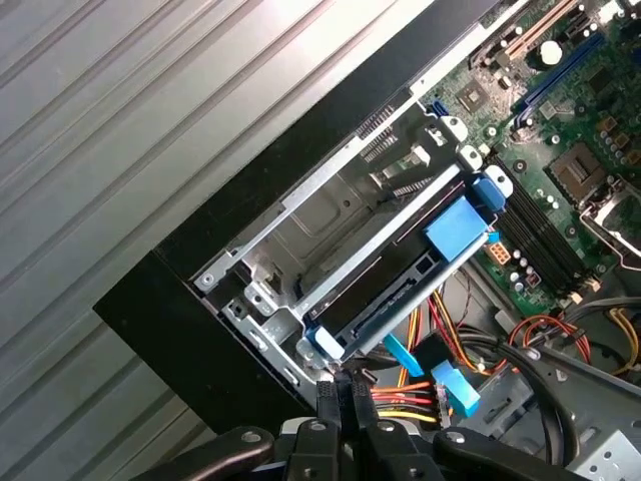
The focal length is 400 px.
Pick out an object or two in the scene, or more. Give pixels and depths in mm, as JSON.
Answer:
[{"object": "disk", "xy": [396, 276], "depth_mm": 193}]

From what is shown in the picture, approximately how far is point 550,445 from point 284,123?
0.300 m

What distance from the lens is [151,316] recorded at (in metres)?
0.163

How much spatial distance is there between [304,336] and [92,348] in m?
0.239

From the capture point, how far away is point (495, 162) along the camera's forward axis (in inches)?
12.98

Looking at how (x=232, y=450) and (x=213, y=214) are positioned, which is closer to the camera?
(x=232, y=450)

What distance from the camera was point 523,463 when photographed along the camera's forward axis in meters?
0.096

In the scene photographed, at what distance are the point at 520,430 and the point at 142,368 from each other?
1.080ft

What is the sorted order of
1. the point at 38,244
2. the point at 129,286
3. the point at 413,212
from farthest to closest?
the point at 38,244 → the point at 413,212 → the point at 129,286

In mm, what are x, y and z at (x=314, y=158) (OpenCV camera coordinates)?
(-2, -36, 167)

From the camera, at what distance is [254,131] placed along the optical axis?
33.6cm

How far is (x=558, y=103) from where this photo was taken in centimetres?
34.1

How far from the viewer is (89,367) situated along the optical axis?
0.332m

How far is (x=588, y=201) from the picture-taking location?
1.128ft

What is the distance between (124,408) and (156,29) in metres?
0.319

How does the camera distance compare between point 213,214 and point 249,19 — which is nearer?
point 213,214

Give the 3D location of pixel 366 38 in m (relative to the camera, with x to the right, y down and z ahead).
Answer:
(0.040, -0.180, 0.341)

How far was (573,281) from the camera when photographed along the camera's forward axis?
0.341 metres
